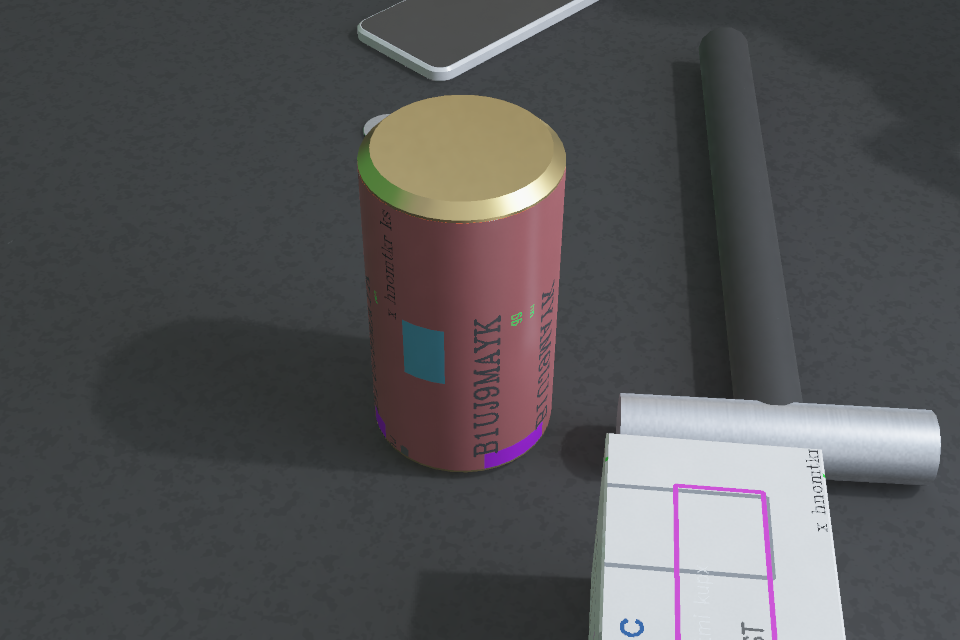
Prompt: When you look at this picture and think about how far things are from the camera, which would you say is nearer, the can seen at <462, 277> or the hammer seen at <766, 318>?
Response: The can.

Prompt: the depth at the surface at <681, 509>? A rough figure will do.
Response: 14 inches.

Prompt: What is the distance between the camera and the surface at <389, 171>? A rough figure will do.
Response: 16 inches.

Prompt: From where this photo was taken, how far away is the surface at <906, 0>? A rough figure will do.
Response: 28 inches.

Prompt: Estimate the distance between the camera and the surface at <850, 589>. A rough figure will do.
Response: 17 inches.

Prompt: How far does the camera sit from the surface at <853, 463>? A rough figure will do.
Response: 18 inches.

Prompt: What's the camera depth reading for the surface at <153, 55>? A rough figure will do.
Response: 27 inches.

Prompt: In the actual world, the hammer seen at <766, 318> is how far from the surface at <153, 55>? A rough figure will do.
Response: 14 inches.

